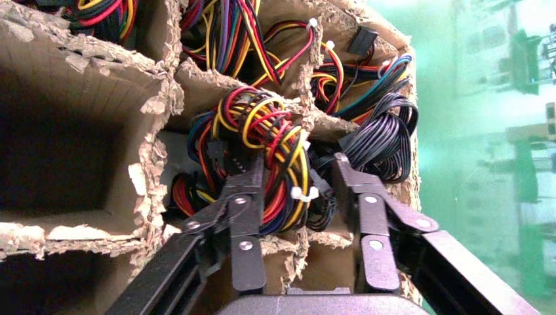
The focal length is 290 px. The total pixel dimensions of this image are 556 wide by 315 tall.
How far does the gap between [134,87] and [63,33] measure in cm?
3.8

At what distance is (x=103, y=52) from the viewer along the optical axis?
13.0 centimetres

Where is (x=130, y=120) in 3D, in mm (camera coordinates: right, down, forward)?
(-98, -26, 186)

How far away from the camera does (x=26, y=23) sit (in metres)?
0.114

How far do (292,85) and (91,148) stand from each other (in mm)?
180

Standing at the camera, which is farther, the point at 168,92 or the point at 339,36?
the point at 339,36

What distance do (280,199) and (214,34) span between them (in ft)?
0.354

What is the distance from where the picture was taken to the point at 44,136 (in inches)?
8.87

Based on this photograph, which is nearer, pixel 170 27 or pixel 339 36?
pixel 170 27

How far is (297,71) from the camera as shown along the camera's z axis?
0.205m

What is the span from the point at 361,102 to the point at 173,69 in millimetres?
132

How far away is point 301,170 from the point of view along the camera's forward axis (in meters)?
0.138

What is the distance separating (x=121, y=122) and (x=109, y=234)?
10.2 cm

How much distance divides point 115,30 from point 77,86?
4.2 cm

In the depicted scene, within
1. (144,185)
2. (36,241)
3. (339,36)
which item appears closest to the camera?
(36,241)

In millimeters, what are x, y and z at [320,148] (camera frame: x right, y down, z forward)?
(32, -10, 224)

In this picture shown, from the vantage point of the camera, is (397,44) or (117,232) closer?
(117,232)

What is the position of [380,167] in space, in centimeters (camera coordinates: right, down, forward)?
(6.9, 0.5, 19.6)

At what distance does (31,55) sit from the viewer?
13.0cm

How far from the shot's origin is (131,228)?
13.6 cm

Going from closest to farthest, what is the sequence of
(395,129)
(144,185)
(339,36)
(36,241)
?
(36,241), (144,185), (395,129), (339,36)

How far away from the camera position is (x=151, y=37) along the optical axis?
157 millimetres

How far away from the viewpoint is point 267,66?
0.187 m
